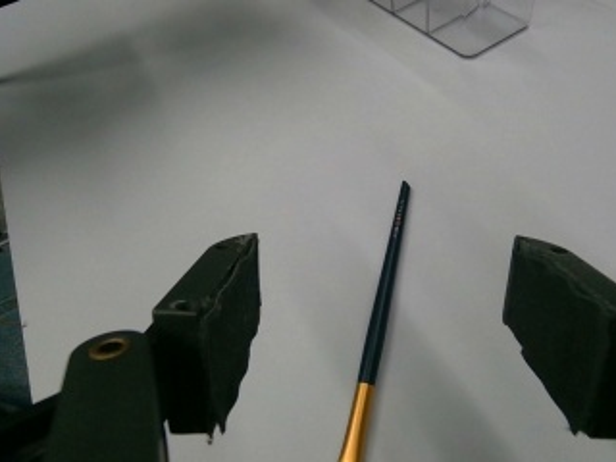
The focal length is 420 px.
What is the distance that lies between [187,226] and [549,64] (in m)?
0.243

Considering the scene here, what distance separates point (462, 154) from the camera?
227mm

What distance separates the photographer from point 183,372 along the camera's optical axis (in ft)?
0.234

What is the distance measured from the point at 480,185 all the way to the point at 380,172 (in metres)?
0.054

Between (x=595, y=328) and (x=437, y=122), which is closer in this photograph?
(x=595, y=328)

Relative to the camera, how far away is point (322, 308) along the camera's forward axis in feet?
0.642

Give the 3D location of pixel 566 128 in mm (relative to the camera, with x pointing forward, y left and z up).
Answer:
(221, -144, 58)

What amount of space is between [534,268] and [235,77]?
0.280m

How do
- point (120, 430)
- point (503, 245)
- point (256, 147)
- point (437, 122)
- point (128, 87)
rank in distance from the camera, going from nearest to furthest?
point (120, 430), point (503, 245), point (437, 122), point (256, 147), point (128, 87)

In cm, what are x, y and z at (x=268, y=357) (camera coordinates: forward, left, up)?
(18.9, 1.7, -5.6)

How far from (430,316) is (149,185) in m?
0.189

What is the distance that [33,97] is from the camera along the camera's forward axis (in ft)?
1.180

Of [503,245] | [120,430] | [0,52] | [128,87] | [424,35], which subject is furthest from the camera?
[0,52]

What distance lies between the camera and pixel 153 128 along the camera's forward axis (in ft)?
0.995

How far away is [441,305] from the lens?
183 millimetres

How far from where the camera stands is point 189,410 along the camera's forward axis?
0.073 meters

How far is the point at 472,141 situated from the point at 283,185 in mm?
111

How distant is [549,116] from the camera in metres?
0.228

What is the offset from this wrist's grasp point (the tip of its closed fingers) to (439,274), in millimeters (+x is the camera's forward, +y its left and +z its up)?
(80, -44, -14)

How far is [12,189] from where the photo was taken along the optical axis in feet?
0.977

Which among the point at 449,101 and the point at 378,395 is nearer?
the point at 378,395

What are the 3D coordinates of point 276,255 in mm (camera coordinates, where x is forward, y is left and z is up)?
(219, 16, -12)

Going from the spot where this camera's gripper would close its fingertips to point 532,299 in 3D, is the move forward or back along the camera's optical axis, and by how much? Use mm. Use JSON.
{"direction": "back", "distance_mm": 25}

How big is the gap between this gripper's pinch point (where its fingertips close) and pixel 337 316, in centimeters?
8.7

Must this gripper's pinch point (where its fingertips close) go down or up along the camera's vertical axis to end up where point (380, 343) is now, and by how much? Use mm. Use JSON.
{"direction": "down", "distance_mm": 42}

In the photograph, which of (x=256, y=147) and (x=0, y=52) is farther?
(x=0, y=52)

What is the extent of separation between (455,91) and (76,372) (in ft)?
0.836
